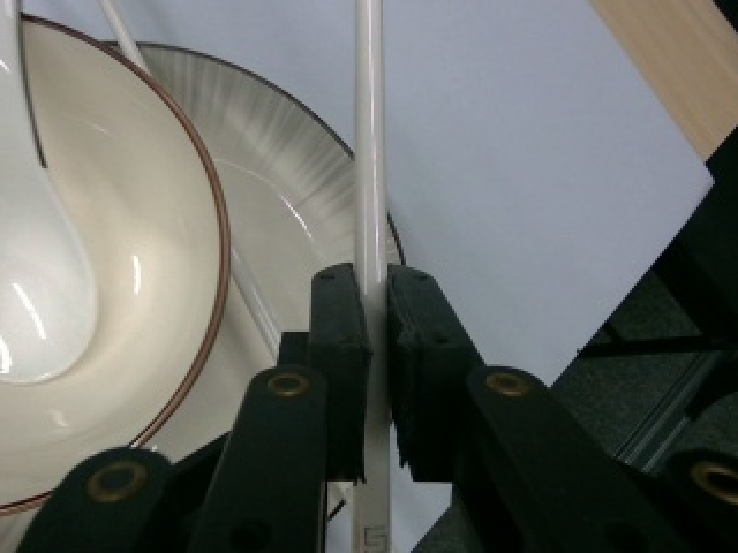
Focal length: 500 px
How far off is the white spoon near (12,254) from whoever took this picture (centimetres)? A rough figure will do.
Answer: It's 14 cm away.
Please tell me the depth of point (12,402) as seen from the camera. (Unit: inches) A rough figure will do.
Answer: The camera is 6 in from point (12,402).
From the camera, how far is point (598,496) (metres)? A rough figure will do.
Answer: That's 0.05 m.
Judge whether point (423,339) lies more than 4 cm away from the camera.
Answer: yes
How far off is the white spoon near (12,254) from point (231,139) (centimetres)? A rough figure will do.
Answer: Around 8 cm, point to point.
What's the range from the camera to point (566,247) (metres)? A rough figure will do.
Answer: 0.24 m or so.
